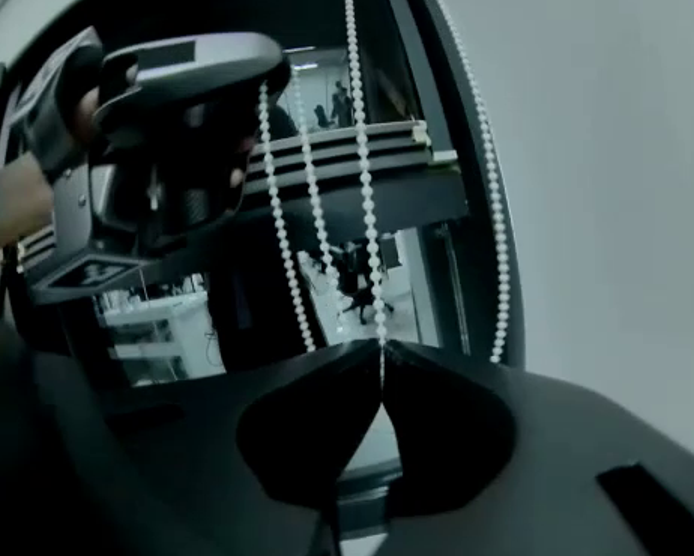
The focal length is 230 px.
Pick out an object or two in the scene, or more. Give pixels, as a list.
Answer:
- chain (367,182)

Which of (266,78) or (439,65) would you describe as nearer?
(266,78)

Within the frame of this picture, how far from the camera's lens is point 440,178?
0.252m

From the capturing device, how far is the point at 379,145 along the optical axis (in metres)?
0.236

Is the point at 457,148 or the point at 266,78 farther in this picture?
the point at 457,148

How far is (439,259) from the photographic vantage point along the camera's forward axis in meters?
0.403

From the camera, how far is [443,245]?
368mm

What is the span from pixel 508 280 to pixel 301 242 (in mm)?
255

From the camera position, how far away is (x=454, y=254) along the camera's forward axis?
34.0cm

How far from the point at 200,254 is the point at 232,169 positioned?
18.1 cm

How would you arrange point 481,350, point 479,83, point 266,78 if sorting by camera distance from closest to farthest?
point 266,78, point 479,83, point 481,350

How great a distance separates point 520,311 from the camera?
238 mm

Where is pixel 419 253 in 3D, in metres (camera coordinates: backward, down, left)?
(-0.496, -0.053, -0.165)

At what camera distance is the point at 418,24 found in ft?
0.617

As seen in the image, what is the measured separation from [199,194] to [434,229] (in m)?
0.366

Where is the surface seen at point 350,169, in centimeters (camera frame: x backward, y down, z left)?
(-23.4, -12.0, -0.2)

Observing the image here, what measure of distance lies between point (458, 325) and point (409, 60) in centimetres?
44.0

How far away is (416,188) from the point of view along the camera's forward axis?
0.254 meters
